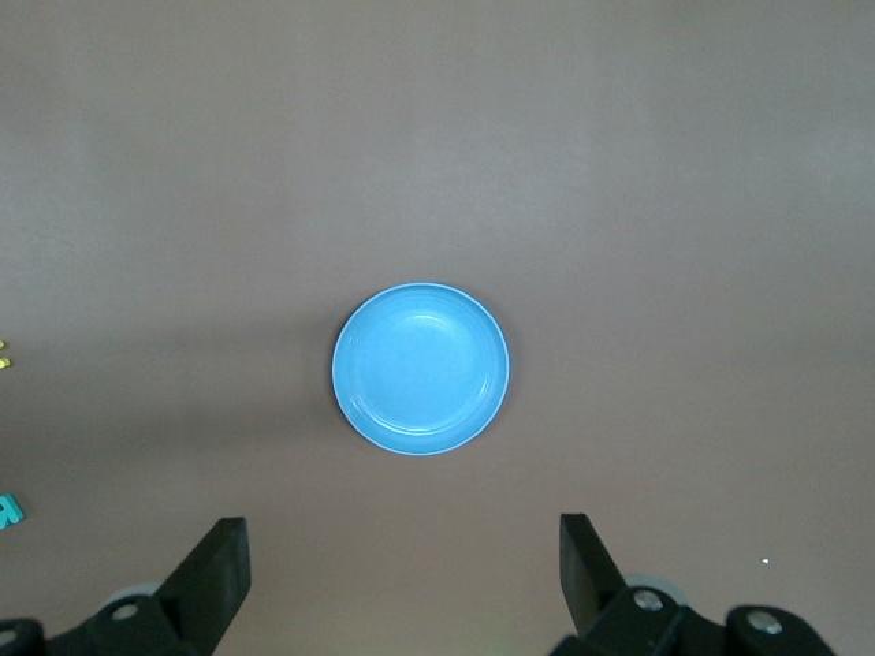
The blue plate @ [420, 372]: how far in front of the fingers, along the direction the hand points?
0.440 m
